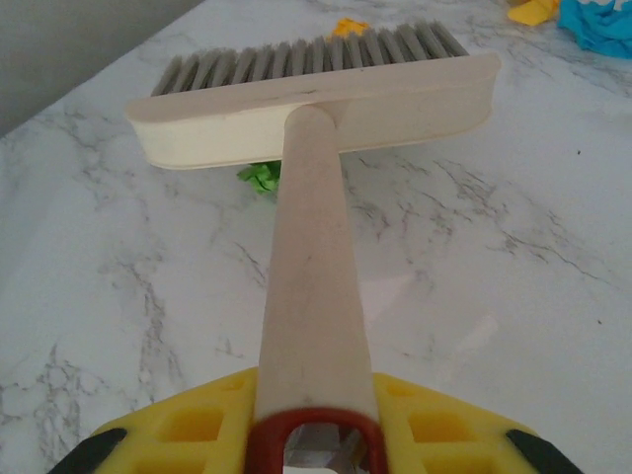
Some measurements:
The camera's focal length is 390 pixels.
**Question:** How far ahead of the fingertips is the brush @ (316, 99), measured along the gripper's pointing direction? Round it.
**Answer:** 9 cm

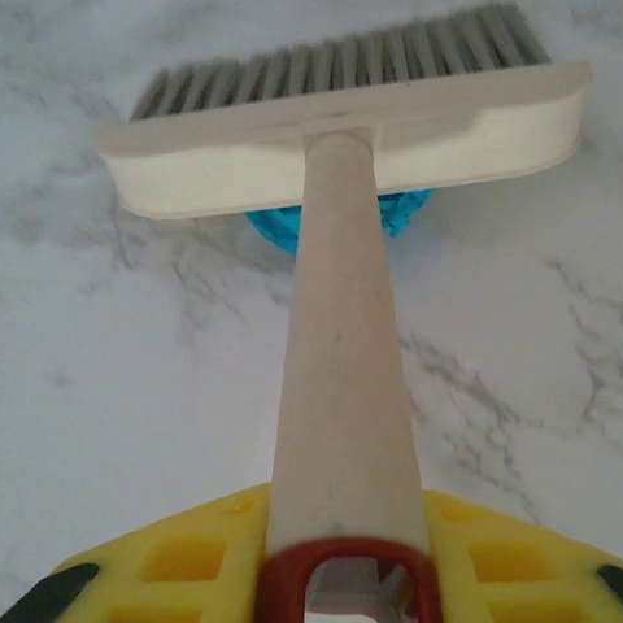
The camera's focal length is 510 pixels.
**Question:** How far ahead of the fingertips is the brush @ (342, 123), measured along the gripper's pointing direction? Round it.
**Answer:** 9 cm

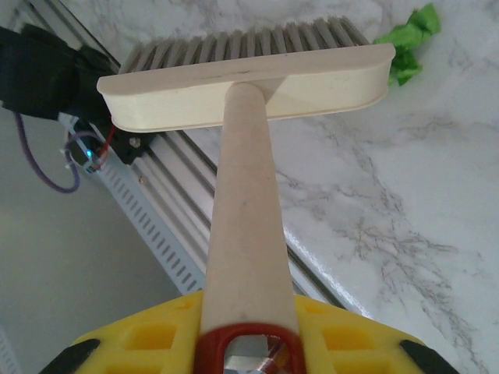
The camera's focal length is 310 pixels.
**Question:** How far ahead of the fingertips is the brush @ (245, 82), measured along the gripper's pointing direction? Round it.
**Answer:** 9 cm

